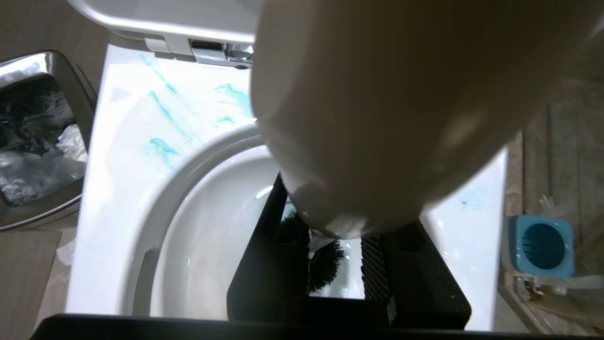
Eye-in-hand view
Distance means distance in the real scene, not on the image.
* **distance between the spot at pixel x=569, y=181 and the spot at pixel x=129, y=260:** 36.1 inches
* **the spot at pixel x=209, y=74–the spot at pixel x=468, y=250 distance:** 11.8 inches
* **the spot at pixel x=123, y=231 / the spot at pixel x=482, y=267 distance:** 13.0 inches
